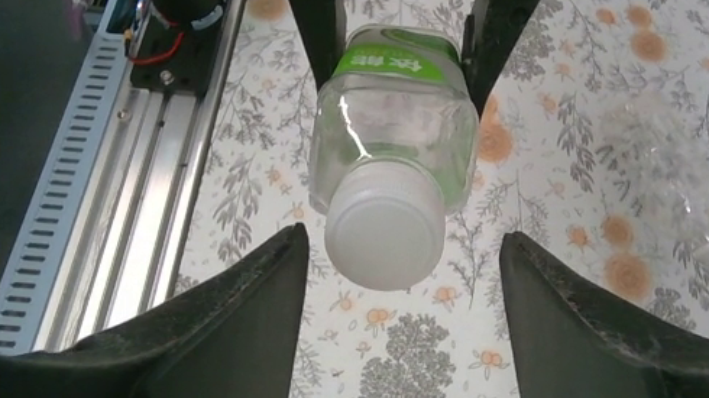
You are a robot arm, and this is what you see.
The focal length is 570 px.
Were the aluminium rail @ (102,187) exchanged with an item placed at the very middle of the picture, in which direction, right or left, would the aluminium rail @ (102,187) be carried?
right
Counting items across the picture from one side, which side, left or right, should you count from for the aluminium rail @ (102,187) to be counted before the white cap @ (385,229)?
left
To get the aluminium rail @ (102,187) sharp after focusing on the white cap @ (385,229), would the focus have to move farther out?
yes
Suppose one were moved onto the camera's line of sight to the other, both keeping their distances. Which of the white cap @ (385,229) or the aluminium rail @ (102,187) would do the blocking?
the white cap
